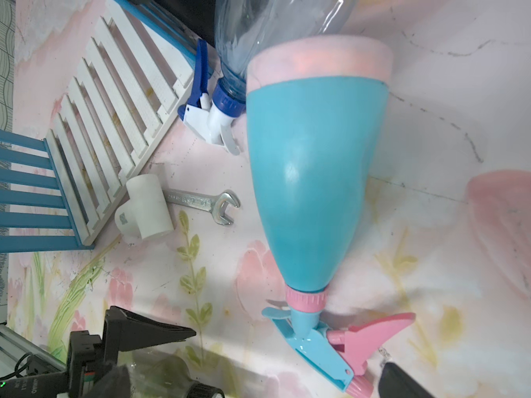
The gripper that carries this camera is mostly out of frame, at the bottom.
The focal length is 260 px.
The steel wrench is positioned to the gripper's left.
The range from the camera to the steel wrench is 26 cm.
